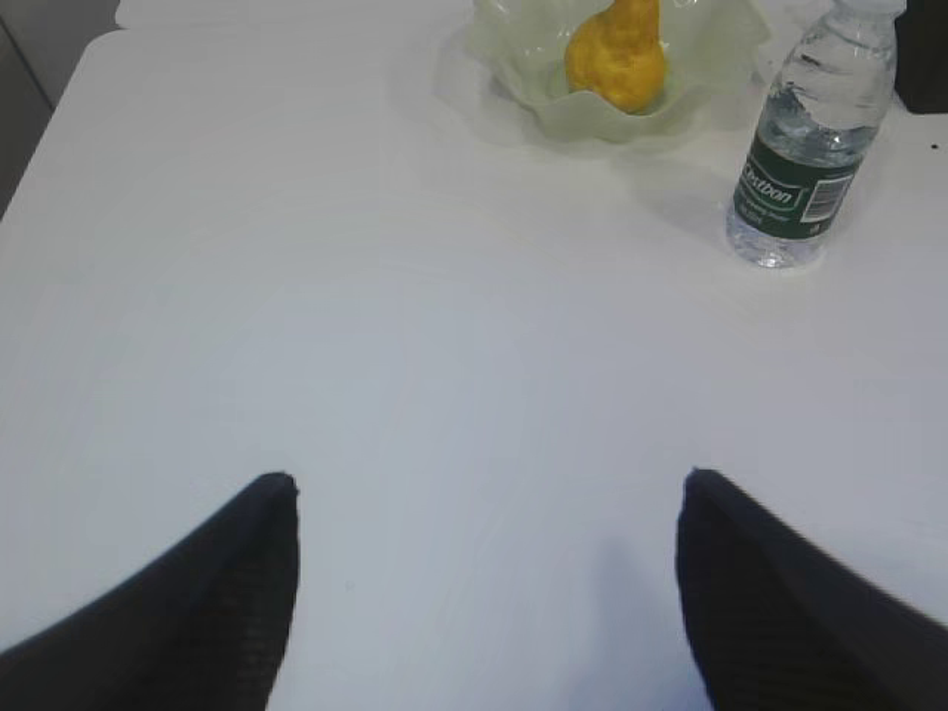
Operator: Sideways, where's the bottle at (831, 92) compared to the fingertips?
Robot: Looks like 169 mm right.
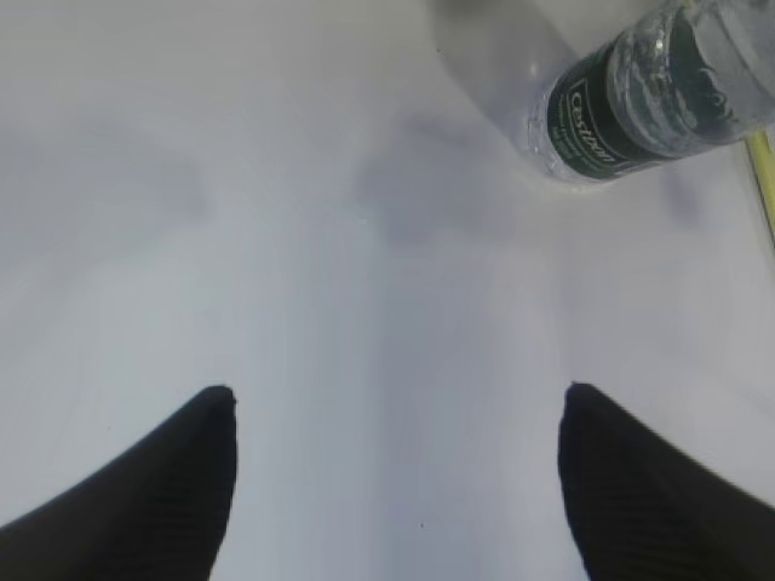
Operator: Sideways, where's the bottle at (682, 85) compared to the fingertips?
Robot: Looks like 98 mm right.
